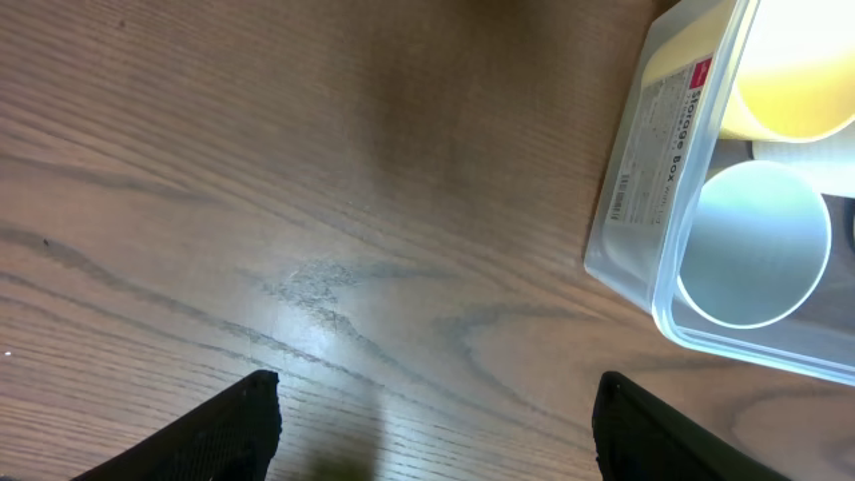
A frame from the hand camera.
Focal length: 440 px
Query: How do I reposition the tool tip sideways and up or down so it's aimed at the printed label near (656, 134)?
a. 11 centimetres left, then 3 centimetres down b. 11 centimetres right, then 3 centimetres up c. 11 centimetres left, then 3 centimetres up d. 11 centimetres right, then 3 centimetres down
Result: b
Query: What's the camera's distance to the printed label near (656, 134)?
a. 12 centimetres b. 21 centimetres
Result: b
